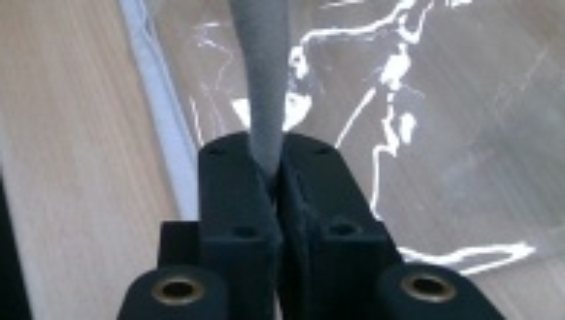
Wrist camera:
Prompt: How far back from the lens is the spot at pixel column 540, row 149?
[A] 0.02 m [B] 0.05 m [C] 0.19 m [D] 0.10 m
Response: [C]

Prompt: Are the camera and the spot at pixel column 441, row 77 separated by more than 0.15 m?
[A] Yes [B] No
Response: [A]

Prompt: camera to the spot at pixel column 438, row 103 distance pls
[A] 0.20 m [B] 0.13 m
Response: [A]

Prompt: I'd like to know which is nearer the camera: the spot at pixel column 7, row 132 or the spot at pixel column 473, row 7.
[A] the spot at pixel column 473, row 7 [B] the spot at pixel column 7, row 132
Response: [B]

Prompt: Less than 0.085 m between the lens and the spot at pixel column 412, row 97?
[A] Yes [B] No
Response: [B]

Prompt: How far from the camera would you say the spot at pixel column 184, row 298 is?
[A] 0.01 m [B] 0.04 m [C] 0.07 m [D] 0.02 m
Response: [C]

